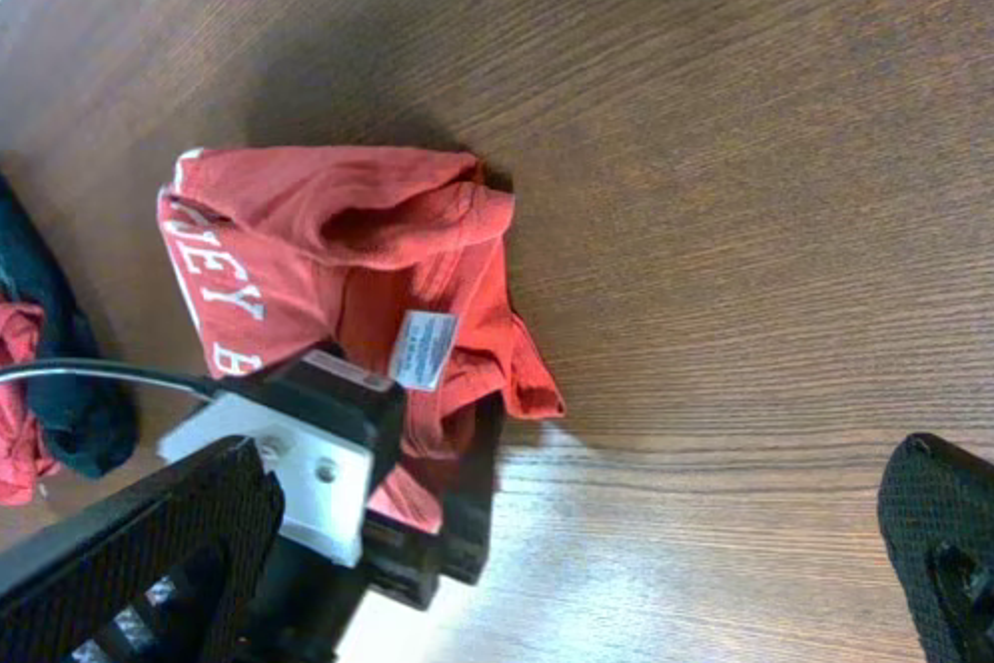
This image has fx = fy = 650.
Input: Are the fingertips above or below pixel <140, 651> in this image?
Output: Above.
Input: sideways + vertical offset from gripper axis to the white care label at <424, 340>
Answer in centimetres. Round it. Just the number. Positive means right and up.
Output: -7, -6
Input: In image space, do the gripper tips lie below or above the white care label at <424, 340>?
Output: Below.
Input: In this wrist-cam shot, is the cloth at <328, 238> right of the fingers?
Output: No.
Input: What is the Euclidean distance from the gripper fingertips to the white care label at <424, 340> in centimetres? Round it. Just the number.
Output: 20
